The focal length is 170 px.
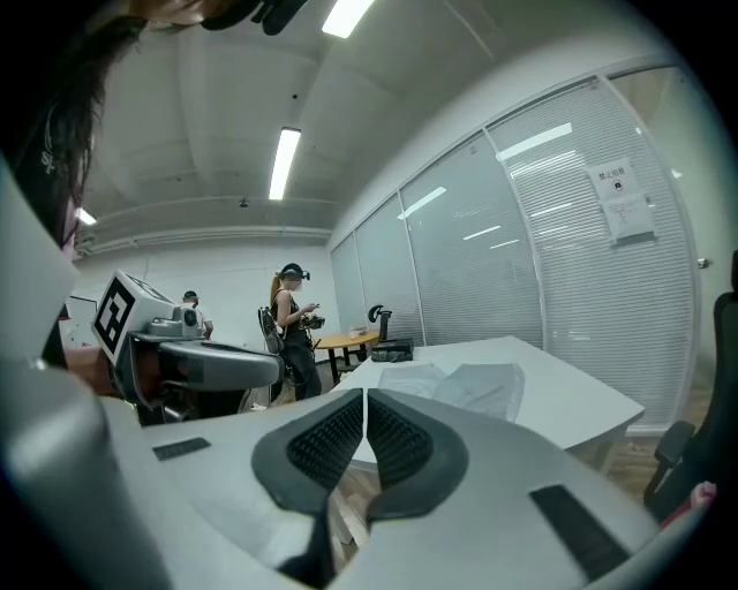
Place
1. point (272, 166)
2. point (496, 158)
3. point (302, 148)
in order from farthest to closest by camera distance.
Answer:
point (302, 148) → point (272, 166) → point (496, 158)

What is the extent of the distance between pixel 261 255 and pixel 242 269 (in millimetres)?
425

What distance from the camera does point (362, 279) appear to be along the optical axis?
259.8cm

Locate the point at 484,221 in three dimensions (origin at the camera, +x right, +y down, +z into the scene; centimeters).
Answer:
(88.3, -59.4, 111.9)

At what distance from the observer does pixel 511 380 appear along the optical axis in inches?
19.02

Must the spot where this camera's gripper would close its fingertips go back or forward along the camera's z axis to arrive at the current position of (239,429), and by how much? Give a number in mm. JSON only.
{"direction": "back", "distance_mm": 58}

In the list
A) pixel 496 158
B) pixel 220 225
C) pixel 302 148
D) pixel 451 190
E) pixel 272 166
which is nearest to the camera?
pixel 496 158

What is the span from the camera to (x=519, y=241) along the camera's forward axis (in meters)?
0.938

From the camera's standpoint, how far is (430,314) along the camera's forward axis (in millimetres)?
1659

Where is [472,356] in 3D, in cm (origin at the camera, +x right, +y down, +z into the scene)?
(54.2, 29.9, 81.4)

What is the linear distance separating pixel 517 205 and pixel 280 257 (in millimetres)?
3474

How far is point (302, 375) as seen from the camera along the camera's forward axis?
1.359m

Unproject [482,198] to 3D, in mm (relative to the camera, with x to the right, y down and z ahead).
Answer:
(877, -781, 1094)

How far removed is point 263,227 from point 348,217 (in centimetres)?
152.1

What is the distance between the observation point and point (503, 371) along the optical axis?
56.5 centimetres

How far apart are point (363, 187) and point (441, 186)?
1.350 m

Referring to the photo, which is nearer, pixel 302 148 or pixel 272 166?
pixel 272 166

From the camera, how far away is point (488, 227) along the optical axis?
1107 mm

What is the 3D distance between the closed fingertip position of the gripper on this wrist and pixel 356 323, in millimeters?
2782

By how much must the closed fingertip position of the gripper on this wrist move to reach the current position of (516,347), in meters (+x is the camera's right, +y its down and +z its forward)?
(0.810, 0.207, 0.661)

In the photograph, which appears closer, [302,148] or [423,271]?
[423,271]

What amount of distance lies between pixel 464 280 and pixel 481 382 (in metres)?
0.997

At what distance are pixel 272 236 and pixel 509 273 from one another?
3.470m

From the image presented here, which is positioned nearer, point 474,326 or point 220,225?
point 474,326

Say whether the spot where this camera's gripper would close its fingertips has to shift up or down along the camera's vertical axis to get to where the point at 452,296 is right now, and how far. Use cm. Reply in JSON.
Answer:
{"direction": "up", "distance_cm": 8.0}

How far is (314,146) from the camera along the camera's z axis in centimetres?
207.6

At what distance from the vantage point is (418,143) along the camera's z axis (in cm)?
146.5
